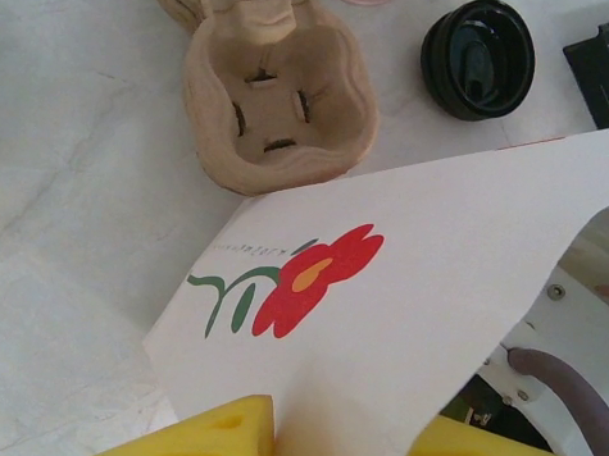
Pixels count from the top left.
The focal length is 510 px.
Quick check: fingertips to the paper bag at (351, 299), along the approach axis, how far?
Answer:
0.8 inches.
